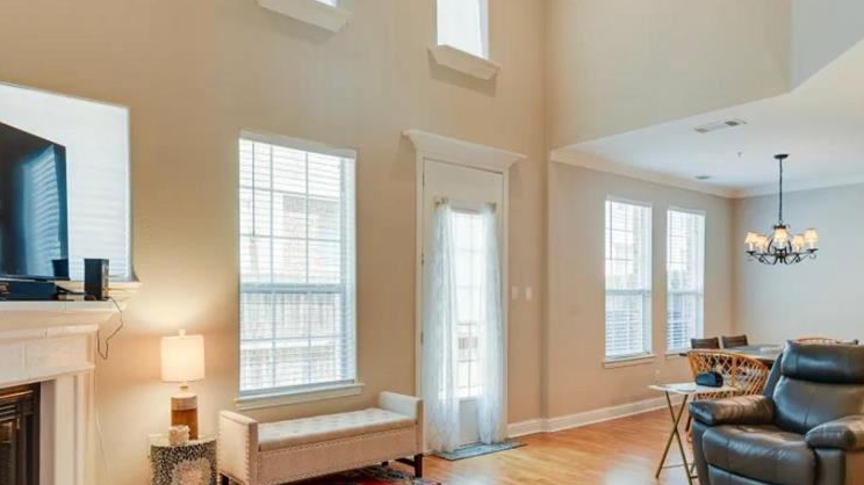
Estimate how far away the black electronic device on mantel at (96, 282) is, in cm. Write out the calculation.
Edges: (96, 258), (95, 300)
Physical size: about 23.1 cm
Size in the image = sqrt((96 - 95)^2 + (300 - 258)^2) = 42 px
Focal length: about 620 px
Depth = focal length * physical size / size in the image = 620 * 23.1 / 42 = 341.0 cm
